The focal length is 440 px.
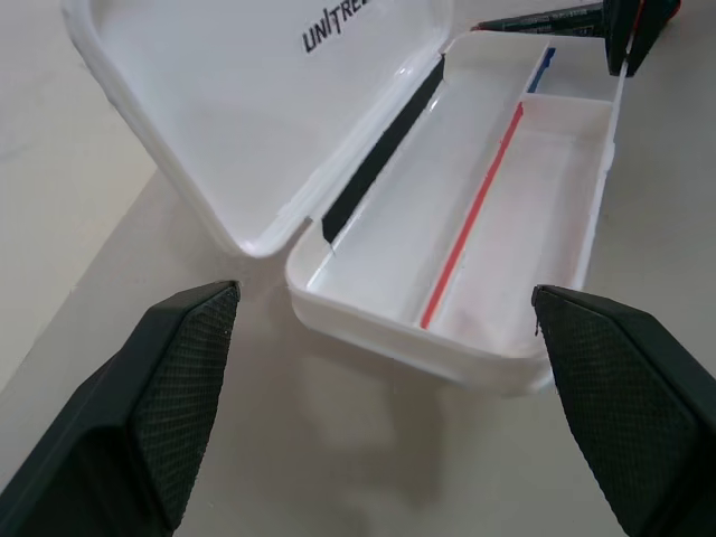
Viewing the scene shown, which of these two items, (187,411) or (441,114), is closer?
(187,411)

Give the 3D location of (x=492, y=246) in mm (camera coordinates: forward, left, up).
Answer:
(180, -55, 10)

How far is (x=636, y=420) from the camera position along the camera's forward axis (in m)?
0.07

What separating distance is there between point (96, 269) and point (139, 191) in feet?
0.20

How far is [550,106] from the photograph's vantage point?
213 mm

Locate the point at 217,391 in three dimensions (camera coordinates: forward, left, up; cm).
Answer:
(8.7, 2.8, -2.4)

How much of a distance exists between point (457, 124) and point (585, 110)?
2.40 inches

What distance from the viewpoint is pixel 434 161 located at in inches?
8.55

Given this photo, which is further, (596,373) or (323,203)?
(323,203)

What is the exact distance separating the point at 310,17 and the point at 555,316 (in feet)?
0.47

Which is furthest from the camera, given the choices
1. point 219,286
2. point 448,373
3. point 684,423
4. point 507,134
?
point 507,134

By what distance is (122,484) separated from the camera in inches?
2.33

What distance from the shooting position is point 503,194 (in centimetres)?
19.6

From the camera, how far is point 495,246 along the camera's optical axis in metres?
0.18

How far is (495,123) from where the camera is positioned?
0.23m

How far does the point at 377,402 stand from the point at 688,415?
0.11m

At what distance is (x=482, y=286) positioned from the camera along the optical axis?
0.556ft

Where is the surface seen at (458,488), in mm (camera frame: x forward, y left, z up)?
(140, -32, -70)

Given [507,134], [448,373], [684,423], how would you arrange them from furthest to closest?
[507,134] > [448,373] > [684,423]

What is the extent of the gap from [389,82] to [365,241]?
3.58 inches

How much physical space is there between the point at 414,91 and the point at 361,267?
109 millimetres

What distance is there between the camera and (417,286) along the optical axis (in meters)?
0.17
